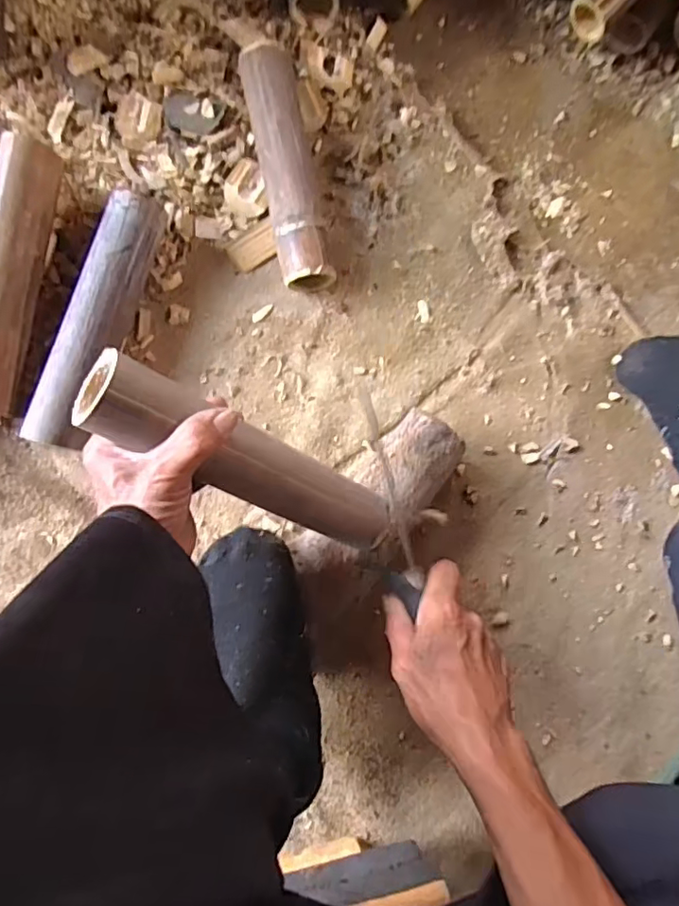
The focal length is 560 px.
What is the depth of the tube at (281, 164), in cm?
61.4
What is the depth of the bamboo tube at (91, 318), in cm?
56.6
